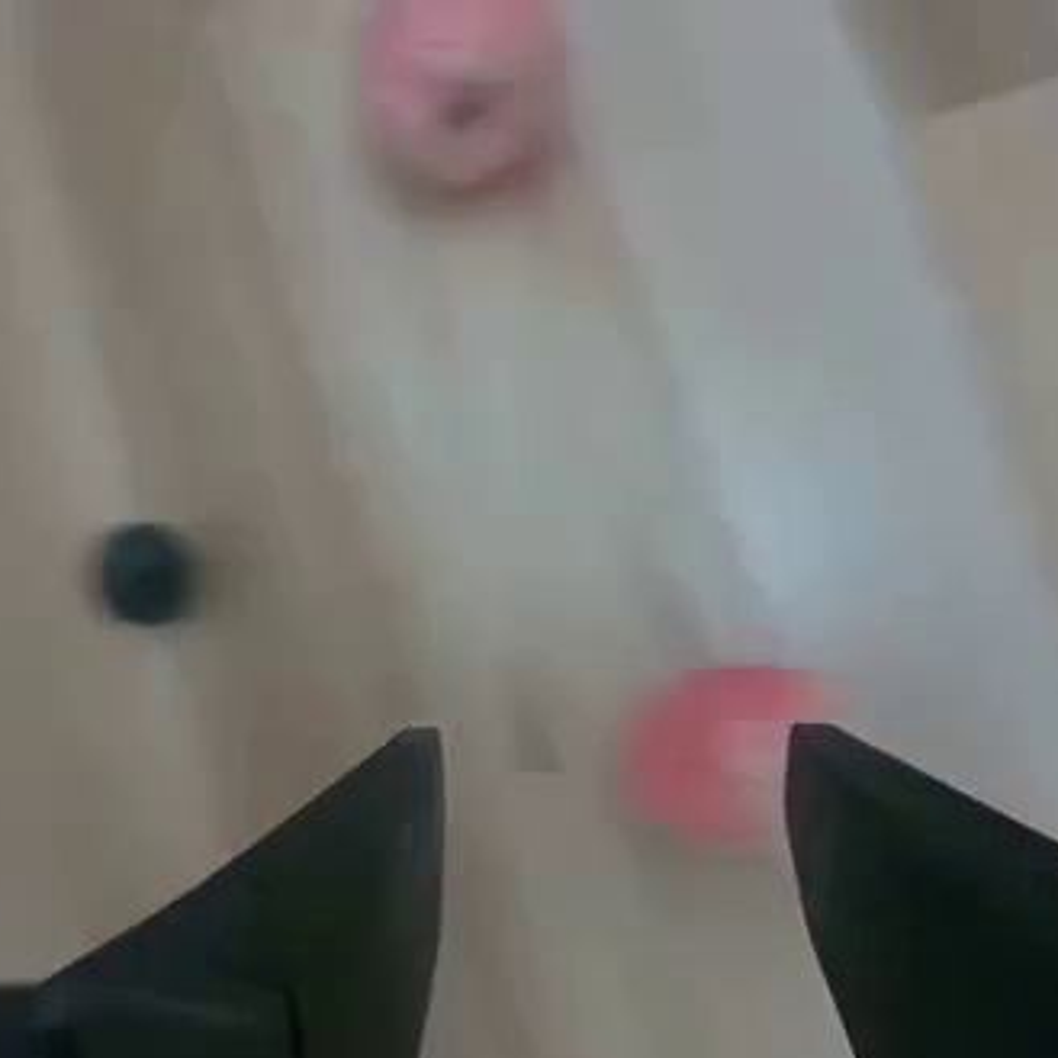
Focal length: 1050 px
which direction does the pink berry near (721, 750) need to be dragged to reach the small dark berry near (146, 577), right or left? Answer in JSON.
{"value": "left"}
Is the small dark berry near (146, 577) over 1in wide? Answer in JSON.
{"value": false}
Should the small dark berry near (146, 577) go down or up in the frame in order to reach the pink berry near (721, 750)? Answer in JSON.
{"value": "down"}
